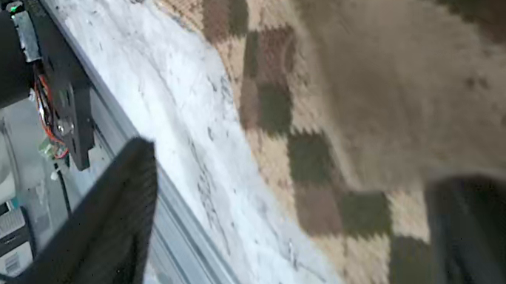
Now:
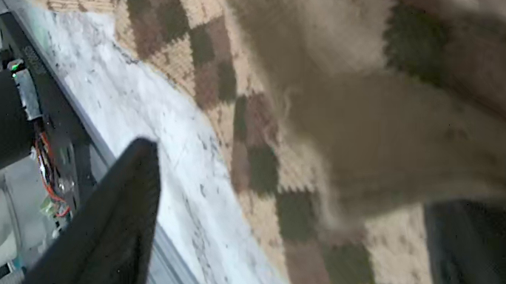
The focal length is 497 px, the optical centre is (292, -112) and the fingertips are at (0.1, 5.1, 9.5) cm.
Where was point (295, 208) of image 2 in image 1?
[309, 150]
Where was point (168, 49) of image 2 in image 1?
out of view
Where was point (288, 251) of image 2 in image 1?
[299, 193]
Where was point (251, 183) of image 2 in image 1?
[260, 121]
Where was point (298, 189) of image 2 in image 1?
[313, 131]
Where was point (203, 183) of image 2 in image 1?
[210, 126]
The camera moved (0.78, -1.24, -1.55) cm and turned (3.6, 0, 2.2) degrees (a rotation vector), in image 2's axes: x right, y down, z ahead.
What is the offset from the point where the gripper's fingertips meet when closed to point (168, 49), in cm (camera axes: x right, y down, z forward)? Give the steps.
Same point in image 1: out of view, so can't triangulate
Estimated depth ≈ 17.5 cm
Right of the camera ≈ -4.4 cm
Down from the camera ≈ 5.3 cm
From the fingertips = (right, down, depth) - fingertips = (-4.4, 5.3, 17.5) - (0.1, 5.1, 9.5) = (-4.5, 0.2, 8.0) cm
Between the fingers? no
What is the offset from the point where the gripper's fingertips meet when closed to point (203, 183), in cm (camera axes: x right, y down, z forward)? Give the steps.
Same point in image 1: (210, 126)
Lens distortion: small
Corrected for the turn = (210, 126) rotated by (-3.6, 0, -2.2) degrees = (217, 169)
Parallax in x = 217 - 203 = 14 px
Pixels from centre = 217 - 292 = -75 px
Depth = (focal length · move right - pixels from centre · move ahead) / parallax = (497 · 0.78 - (-75) · (-1.55)) / 14 = (387.66 - 116.25) / 14 = 271.41 / 14 = 19.4 cm
Right of the camera ≈ -3.5 cm
Down from the camera ≈ 10.7 cm
From the fingertips = (right, down, depth) - fingertips = (-3.5, 10.7, 19.4) - (0.1, 5.1, 9.5) = (-3.6, 5.6, 9.9) cm
Between the fingers? no
